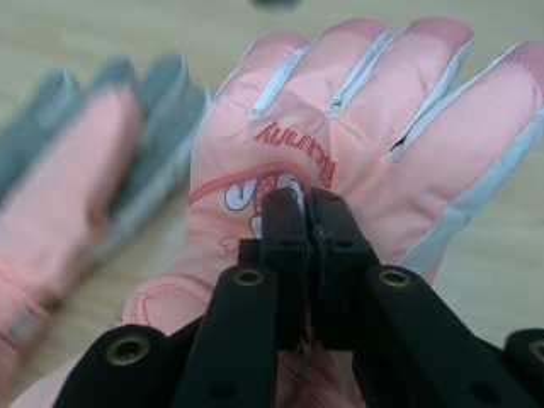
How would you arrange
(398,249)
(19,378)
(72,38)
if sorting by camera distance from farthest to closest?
(72,38) > (19,378) > (398,249)

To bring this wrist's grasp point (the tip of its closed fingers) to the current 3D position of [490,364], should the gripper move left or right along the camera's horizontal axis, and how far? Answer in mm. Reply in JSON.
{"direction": "right", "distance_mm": 24}

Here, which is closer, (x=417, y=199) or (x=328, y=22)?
(x=417, y=199)

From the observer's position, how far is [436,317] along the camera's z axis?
0.062 m

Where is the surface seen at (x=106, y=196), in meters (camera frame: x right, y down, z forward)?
(-0.076, -0.004, 0.168)

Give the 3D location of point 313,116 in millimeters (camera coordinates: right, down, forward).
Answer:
(16, -33, 140)

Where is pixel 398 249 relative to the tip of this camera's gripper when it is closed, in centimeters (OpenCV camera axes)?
(3.3, 0.5, 0.2)

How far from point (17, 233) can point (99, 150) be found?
49 millimetres

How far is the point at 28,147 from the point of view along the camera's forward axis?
18.0 centimetres

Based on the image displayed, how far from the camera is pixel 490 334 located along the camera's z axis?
0.604 ft

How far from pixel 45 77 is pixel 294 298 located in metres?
0.258

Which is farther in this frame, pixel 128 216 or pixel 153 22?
pixel 153 22

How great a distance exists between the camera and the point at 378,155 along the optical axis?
13.0 cm

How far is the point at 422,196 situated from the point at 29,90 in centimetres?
25.6

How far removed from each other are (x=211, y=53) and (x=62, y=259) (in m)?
0.181

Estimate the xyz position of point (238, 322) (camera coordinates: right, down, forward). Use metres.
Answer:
(-0.005, 0.019, 0.060)

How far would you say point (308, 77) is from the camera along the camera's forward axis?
144mm

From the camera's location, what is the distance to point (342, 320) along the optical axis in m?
0.081

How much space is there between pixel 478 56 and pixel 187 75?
8.56 inches

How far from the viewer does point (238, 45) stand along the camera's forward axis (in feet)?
0.899

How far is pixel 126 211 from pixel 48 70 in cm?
14.9

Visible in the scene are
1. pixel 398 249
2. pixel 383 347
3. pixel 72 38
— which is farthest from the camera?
pixel 72 38

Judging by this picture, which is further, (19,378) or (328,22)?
(328,22)

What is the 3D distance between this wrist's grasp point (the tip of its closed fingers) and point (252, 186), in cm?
3.1

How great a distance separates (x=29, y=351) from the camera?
0.167 meters

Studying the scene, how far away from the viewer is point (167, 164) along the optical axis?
0.192 meters

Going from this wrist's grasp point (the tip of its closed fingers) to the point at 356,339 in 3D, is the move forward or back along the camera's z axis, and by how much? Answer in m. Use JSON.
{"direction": "back", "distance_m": 0.032}
